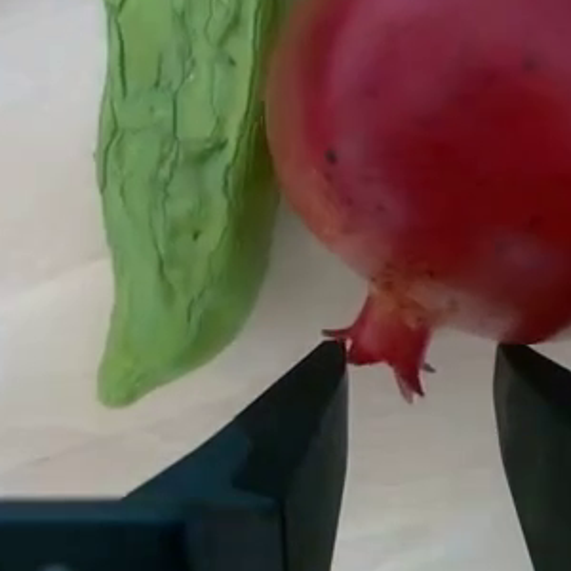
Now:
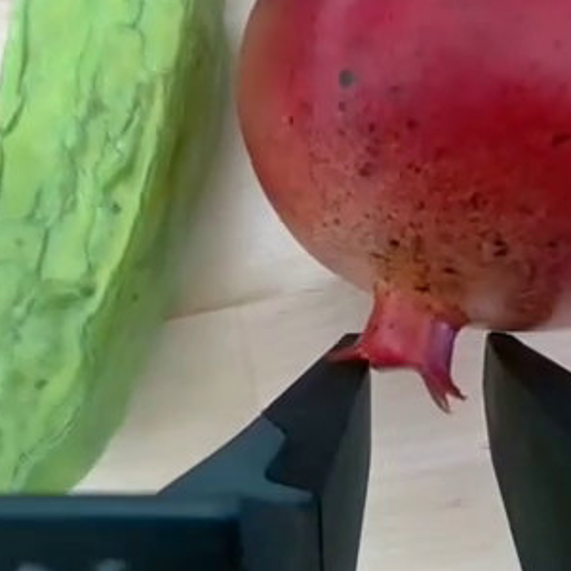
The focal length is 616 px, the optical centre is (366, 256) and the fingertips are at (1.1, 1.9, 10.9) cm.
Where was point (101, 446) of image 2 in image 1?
[255, 291]
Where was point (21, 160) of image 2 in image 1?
[138, 32]
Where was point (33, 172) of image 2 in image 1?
[150, 42]
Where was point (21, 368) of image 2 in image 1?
[177, 222]
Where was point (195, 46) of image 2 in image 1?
out of view
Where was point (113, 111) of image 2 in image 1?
out of view
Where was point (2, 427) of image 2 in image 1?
[171, 278]
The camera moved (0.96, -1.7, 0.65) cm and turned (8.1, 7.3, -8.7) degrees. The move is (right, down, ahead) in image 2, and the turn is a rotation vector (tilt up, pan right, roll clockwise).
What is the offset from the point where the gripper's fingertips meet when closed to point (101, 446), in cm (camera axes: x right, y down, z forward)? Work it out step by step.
In image 1: (255, 291)
Lens distortion: small
Without the rotation = (255, 291) rotated by (-8.1, -7.3, 8.7) degrees = (158, 358)
Shift in y = 358 - 446 = -88 px
Pixels from centre = 358 - 256 = 102 px
Depth = (focal length * move down - pixels from centre * move ahead) / shift = (616 * (-1.7) - 102 * 0.65) / (-88) = (-1047.2 - 66.3) / (-88) = -1113.5 / (-88) = 12.7 cm
Right of the camera = (x - centre x) * depth / focal length = (101 - 366) * 12.7 / 616 = -5.5 cm
Down from the camera = (y - centre y) * depth / focal length = (446 - 256) * 12.7 / 616 = 3.9 cm
From the fingertips = (right, down, depth) - fingertips = (-5.5, 3.9, 12.7) - (1.1, 1.9, 10.9) = (-6.6, 2.0, 1.8) cm
Between the fingers? no
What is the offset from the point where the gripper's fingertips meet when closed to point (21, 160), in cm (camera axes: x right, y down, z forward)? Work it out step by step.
In image 1: (138, 32)
Lens distortion: small
Without the rotation = (138, 32) rotated by (-8.1, -7.3, 8.7) degrees = (88, 80)
Shift in y = 80 - 160 = -80 px
Pixels from centre = 80 - 256 = -176 px
Depth = (focal length * move down - pixels from centre * move ahead) / shift = (616 * (-1.7) - (-176) * 0.65) / (-80) = (-1047.2 - (-114.4)) / (-80) = -932.8 / (-80) = 11.7 cm
Right of the camera = (x - centre x) * depth / focal length = (21 - 366) * 11.7 / 616 = -6.6 cm
Down from the camera = (y - centre y) * depth / focal length = (160 - 256) * 11.7 / 616 = -1.8 cm
From the fingertips = (right, down, depth) - fingertips = (-6.6, -1.8, 11.7) - (1.1, 1.9, 10.9) = (-7.7, -3.7, 0.8) cm
Between the fingers? no
